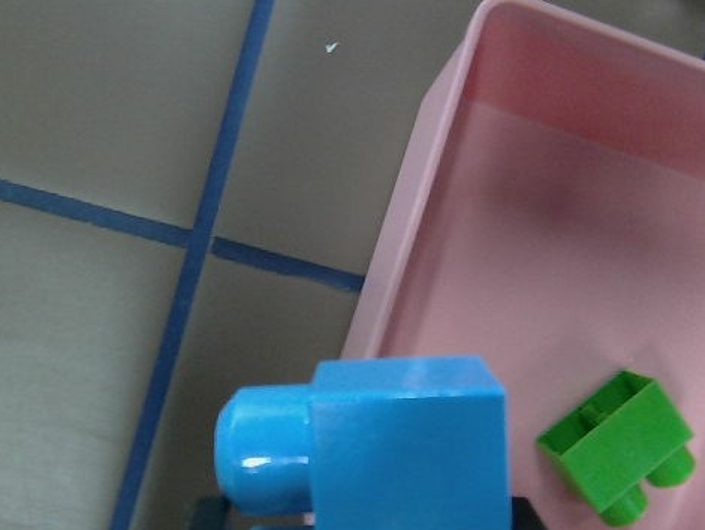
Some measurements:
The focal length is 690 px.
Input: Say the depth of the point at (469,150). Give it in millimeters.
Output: About 375 millimeters from the camera.
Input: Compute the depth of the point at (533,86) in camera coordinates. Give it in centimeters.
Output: 33.9 centimeters from the camera.
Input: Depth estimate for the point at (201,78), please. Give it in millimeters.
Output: About 358 millimeters from the camera.
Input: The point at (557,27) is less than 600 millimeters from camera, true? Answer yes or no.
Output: yes
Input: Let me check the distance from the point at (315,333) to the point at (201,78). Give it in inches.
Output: Roughly 5.7 inches in a straight line.
